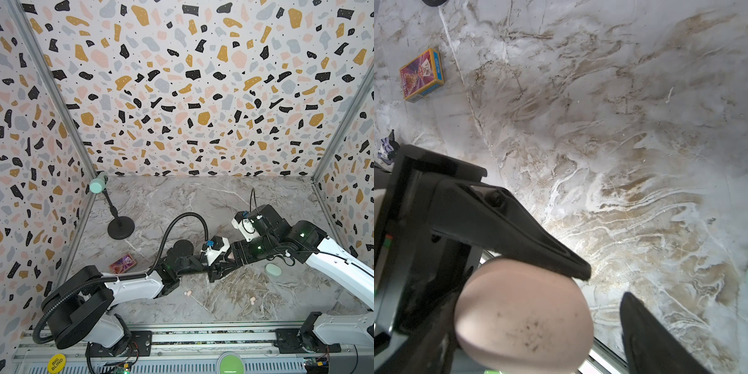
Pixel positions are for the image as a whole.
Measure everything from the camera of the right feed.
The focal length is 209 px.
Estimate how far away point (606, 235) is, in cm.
28.3
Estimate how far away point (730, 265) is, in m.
0.232
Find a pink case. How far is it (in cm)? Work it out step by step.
Position in the image: (521, 307)
Endpoints: (456, 301), (593, 340)
Size in the image = √((593 - 456)² + (340 - 301)²) = 142 px
Real size ≈ 5.9 cm
Depth = focal length × real size / size in the image = 209 × 5.9 / 142 = 8.7 cm
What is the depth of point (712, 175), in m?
0.237
